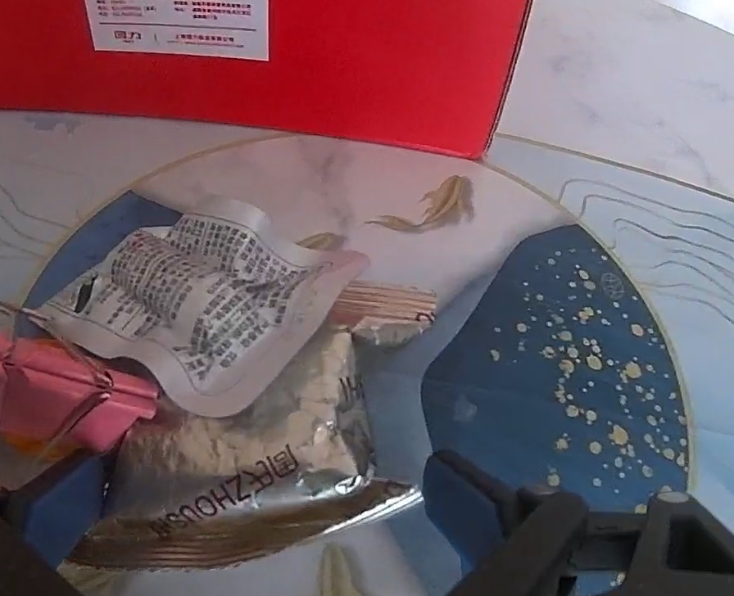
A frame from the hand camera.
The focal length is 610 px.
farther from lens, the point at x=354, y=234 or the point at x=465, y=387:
the point at x=354, y=234
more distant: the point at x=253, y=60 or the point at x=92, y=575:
the point at x=253, y=60
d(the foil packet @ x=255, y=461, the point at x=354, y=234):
12.9 cm
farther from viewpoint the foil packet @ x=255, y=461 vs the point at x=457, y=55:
the point at x=457, y=55
